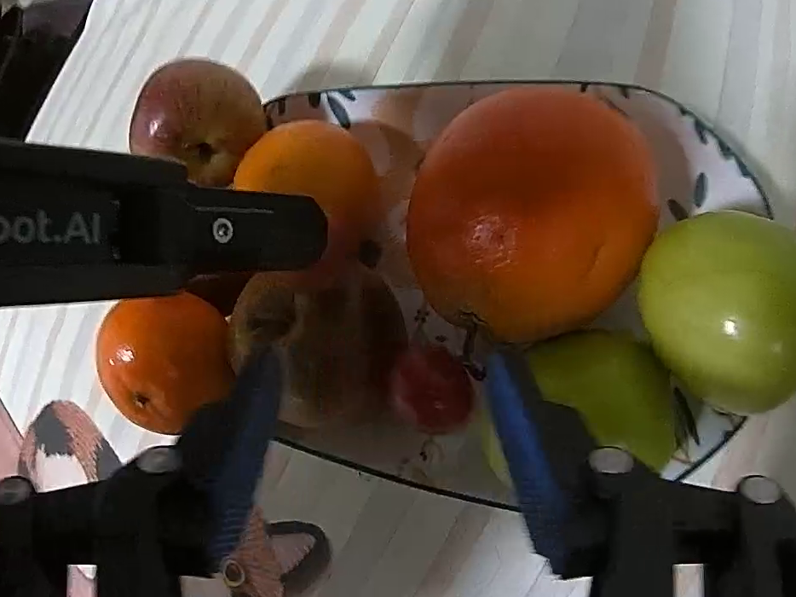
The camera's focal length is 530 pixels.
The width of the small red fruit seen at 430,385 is 0.029m.
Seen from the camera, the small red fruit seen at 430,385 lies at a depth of 0.171m.
